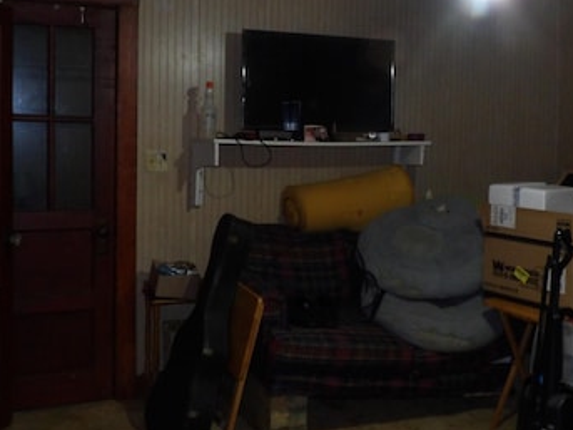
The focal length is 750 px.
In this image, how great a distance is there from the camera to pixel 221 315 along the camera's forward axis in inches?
140

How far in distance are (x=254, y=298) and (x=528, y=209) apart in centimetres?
133

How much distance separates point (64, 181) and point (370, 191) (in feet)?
5.45

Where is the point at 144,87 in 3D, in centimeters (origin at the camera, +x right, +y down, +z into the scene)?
(-75, -68, 406)

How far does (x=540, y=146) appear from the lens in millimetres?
5005

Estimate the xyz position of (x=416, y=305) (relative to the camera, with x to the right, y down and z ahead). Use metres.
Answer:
(0.66, 0.45, 3.75)

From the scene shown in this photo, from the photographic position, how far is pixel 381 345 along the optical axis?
363cm

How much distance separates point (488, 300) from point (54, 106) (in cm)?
242

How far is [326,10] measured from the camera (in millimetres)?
4365

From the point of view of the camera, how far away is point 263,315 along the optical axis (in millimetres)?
3561

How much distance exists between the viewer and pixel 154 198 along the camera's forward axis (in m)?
4.15

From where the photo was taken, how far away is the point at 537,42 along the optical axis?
490cm

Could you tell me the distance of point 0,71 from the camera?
3560 millimetres

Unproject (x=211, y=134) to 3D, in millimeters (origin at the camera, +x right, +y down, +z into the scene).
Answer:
(-397, -431, 4040)

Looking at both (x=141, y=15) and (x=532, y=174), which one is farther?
(x=532, y=174)

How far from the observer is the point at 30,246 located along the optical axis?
4046 mm

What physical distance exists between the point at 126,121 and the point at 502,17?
252cm

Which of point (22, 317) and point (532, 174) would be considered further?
point (532, 174)

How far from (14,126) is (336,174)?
1788 mm

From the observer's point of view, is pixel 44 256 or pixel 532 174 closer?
pixel 44 256

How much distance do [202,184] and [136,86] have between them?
637 mm
